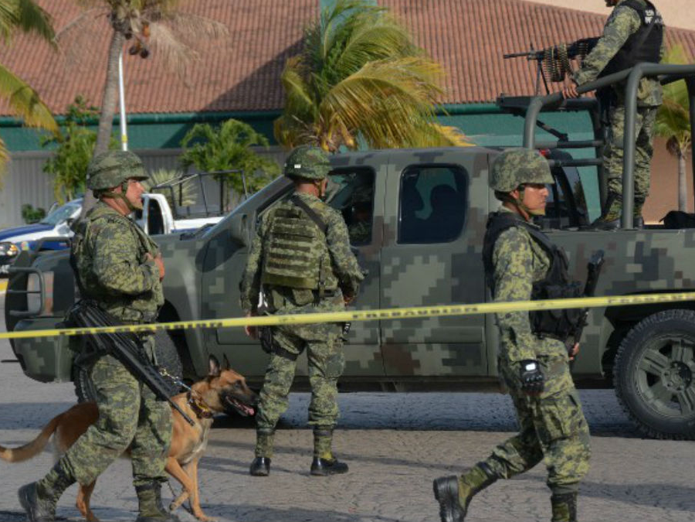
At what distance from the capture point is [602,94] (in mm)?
9692

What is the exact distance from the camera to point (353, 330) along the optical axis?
9104mm

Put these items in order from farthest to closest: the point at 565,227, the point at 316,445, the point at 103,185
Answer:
the point at 565,227
the point at 316,445
the point at 103,185

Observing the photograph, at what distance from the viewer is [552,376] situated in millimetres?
5820

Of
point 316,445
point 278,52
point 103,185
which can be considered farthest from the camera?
point 278,52

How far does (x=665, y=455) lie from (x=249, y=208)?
118 inches

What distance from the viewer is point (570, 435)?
19.0 feet

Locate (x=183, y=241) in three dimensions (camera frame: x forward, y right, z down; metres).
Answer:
(9.64, -1.07, -0.13)

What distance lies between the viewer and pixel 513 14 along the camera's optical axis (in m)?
39.4

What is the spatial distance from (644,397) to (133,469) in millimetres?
3547

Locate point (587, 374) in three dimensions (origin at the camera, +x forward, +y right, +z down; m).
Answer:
(8.86, 1.44, 0.68)

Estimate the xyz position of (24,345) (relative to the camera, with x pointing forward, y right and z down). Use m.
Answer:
(9.84, -2.14, 0.56)

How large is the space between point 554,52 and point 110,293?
4.51m

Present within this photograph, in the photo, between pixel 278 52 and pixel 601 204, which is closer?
pixel 601 204

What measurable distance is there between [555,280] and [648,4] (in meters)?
4.32

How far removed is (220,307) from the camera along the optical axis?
368 inches

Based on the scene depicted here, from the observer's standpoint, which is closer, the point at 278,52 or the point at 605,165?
the point at 605,165

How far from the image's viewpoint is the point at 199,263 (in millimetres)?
9482

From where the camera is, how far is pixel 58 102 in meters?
38.4

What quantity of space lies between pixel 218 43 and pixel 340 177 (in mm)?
32024

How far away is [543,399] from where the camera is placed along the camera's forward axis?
5.79m

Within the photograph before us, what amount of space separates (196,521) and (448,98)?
1128 inches

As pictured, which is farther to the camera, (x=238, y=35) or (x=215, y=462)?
(x=238, y=35)
